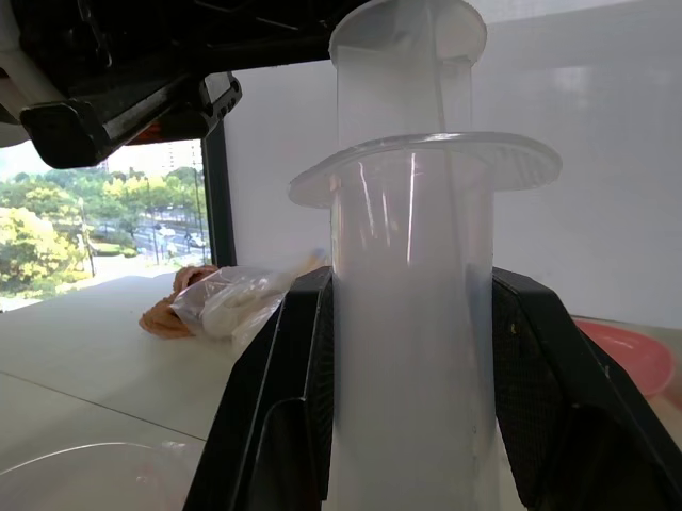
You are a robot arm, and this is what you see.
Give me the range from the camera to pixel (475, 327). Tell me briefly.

The distance between the lens and pixel (475, 327) is 0.081 m.

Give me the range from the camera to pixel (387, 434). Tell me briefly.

The distance between the lens and pixel (387, 434) is 0.082 m.

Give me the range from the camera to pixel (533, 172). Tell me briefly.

The distance between the lens and pixel (533, 172) is 0.087 m.

